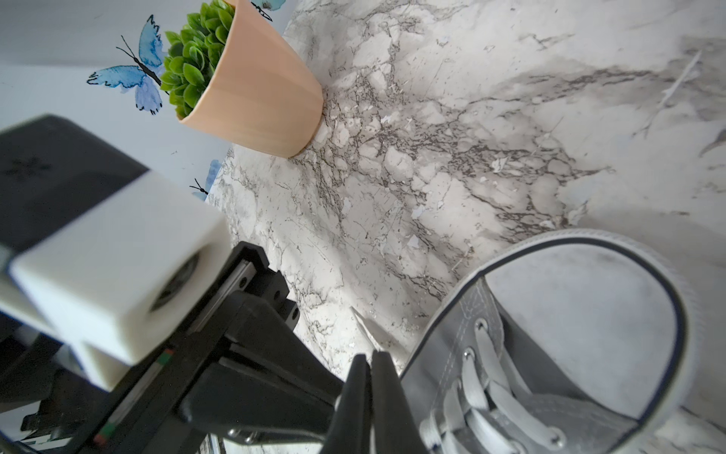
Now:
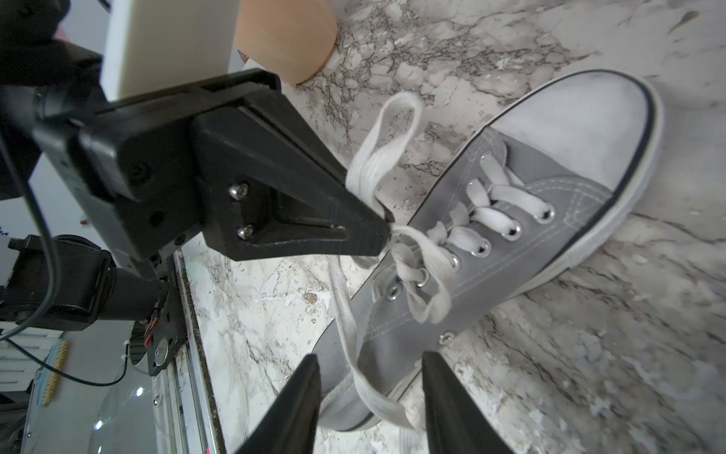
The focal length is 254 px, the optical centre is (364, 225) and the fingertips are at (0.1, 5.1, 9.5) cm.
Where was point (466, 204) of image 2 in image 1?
[460, 398]
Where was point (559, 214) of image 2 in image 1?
[571, 441]
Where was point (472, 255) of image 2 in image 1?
out of view
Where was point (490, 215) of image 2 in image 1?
[486, 431]
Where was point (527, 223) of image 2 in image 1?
[532, 448]
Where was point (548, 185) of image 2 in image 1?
[554, 405]
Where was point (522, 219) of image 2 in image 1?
[526, 442]
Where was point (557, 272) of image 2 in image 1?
out of view
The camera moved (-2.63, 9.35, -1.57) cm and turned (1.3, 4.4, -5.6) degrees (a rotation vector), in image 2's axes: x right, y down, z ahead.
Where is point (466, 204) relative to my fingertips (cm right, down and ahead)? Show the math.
Match in image 1: (460, 398)
Lens distortion: small
With the camera's turn undone = (460, 398) rotated by (-1.3, -4.4, 5.6) degrees = (422, 410)
Parallax in y = 410 - 204 = 206 px
Pixels from centre = 410 - 225 = 185 px
Depth = (focal length * move down - pixels from centre * move ahead) / parallax = (254 * 9.35 - 185 * (-1.57)) / 206 = (2374.9 - (-290.45)) / 206 = 2665.35 / 206 = 12.9 cm
Right of the camera = (x - centre x) * depth / focal length = (466 - 364) * 12.9 / 254 = 5.2 cm
Down from the camera = (y - centre y) * depth / focal length = (204 - 225) * 12.9 / 254 = -1.1 cm
Offset = (right, down, depth) - fingertips = (5.2, -1.1, 12.9) - (0.1, 5.1, 9.5) = (5.1, -6.2, 3.4) cm
Would the fingertips close on that exact spot? no
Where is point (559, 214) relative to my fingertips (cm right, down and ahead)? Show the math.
Match in image 1: (571, 441)
Lens distortion: small
With the camera's turn undone = (571, 441) rotated by (-1.3, -4.4, 5.6) degrees = (523, 457)
Parallax in y = 457 - 214 = 243 px
Pixels from centre = 457 - 225 = 232 px
Depth = (focal length * move down - pixels from centre * move ahead) / parallax = (254 * 9.35 - 232 * (-1.57)) / 243 = (2374.9 - (-364.24)) / 243 = 2739.14 / 243 = 11.3 cm
Right of the camera = (x - centre x) * depth / focal length = (559 - 364) * 11.3 / 254 = 8.7 cm
Down from the camera = (y - centre y) * depth / focal length = (214 - 225) * 11.3 / 254 = -0.5 cm
Offset = (right, down, depth) - fingertips = (8.7, -0.5, 11.3) - (0.1, 5.1, 9.5) = (8.6, -5.6, 1.8) cm
Would the fingertips close on that exact spot? no
